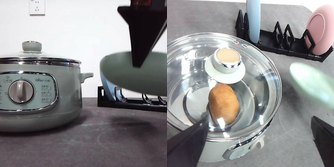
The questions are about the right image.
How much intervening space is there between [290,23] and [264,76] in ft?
1.996

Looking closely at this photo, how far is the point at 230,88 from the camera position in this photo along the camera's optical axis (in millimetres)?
355

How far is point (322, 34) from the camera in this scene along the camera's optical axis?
59.9cm

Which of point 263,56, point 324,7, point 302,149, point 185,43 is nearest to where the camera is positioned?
point 185,43

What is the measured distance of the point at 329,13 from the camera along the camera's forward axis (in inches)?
22.09

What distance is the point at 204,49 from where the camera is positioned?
0.366 metres

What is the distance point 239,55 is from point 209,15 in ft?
1.578

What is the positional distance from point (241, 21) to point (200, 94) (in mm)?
325

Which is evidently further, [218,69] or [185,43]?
[185,43]

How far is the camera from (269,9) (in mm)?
889

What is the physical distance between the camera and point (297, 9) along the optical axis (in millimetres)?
1010

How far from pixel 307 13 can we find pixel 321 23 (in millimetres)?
479

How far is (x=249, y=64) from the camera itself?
0.393m

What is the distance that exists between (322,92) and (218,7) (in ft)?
1.917

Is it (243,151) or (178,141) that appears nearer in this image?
(178,141)

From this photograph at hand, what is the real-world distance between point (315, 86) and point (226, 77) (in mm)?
294

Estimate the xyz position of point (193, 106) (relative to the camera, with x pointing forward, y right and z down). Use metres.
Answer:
(0.374, -0.130, 0.053)

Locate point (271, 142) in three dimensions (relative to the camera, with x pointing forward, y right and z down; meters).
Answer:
(0.413, 0.054, 0.155)

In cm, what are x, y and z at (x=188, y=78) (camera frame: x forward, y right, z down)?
(38.4, -14.5, -1.2)

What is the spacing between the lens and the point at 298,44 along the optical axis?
0.721m

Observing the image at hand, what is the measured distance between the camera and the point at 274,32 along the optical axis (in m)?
0.703

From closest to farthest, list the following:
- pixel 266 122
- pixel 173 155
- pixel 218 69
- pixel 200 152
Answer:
pixel 173 155, pixel 200 152, pixel 218 69, pixel 266 122

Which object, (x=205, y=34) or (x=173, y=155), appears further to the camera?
(x=205, y=34)
